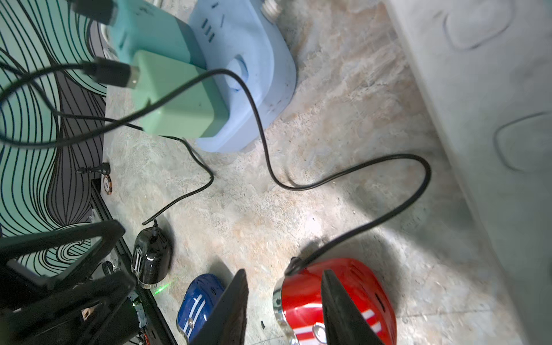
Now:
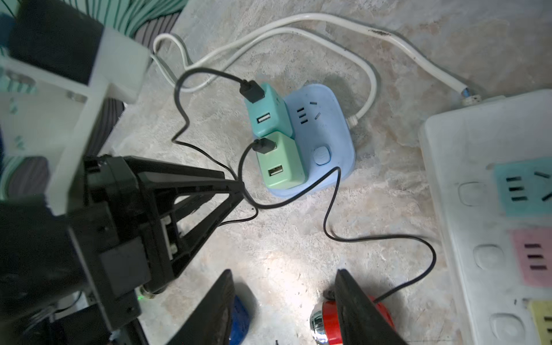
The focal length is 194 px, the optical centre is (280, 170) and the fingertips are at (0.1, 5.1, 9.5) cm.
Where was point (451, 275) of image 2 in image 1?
[468, 199]
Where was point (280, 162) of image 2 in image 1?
[148, 92]
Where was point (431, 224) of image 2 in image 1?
[424, 126]
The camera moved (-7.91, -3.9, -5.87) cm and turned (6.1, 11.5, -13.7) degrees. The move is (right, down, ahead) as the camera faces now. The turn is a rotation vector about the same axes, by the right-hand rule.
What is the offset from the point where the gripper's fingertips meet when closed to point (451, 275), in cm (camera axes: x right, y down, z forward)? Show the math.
Same point in image 1: (468, 199)
Lens distortion: small
Corrected for the turn = (468, 199) rotated by (-6.1, -11.5, 13.7) degrees = (396, 249)
Shift in x = 396 − 451 = -55 px
Pixels from centre = 396 − 280 = 116 px
Depth = (focal length × move right − pixels from centre × move ahead) / shift = (194 × (-7.91) − 116 × (-5.87)) / (-55) = (-1534.54 − (-680.92)) / (-55) = -853.62 / (-55) = 15.5 cm
Right of the camera ≈ 13.7 cm
Down from the camera ≈ 7.9 cm
From the fingertips = (right, down, depth) − fingertips = (13.7, 7.9, 15.5) − (0.1, 5.1, 9.5) = (13.6, 2.8, 6.0) cm
Is that point where the fingertips would close? no
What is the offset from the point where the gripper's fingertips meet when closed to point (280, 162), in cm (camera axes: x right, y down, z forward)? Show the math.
Same point in image 1: (148, 92)
Lens distortion: small
Corrected for the turn = (148, 92) rotated by (-6.1, -11.5, 13.7) degrees = (115, 68)
Shift in x = 115 − 280 = -165 px
Pixels from centre = 115 − 280 = -165 px
Depth = (focal length × move right − pixels from centre × move ahead) / shift = (194 × (-7.91) − (-165) × (-5.87)) / (-165) = (-1534.54 − 968.55) / (-165) = -2503.09 / (-165) = 15.2 cm
Right of the camera = (x − centre x) × depth / focal length = (280 − 280) × 15.2 / 194 = 0.0 cm
Down from the camera = (y − centre y) × depth / focal length = (162 − 170) × 15.2 / 194 = -0.6 cm
From the fingertips = (right, down, depth) − fingertips = (0.0, -0.6, 15.2) − (0.1, 5.1, 9.5) = (-0.1, -5.7, 5.7) cm
Is that point where the fingertips would close? no
